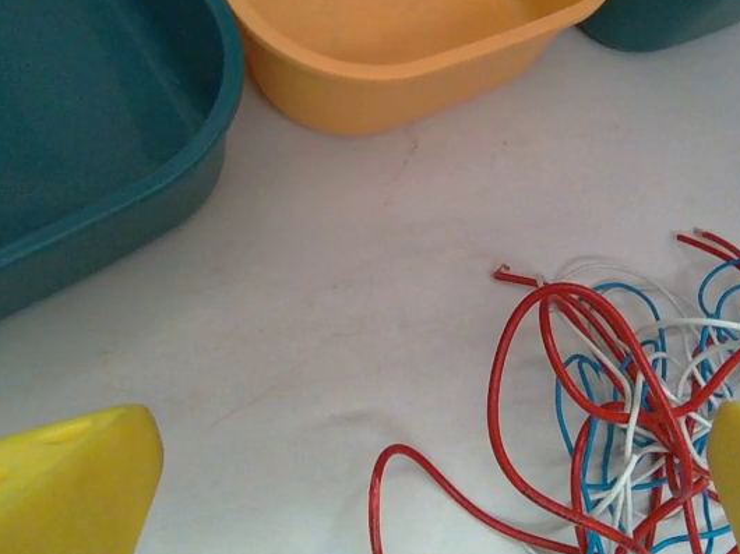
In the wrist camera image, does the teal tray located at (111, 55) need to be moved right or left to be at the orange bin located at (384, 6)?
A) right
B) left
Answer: A)
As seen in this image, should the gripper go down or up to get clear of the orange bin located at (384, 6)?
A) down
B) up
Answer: A)
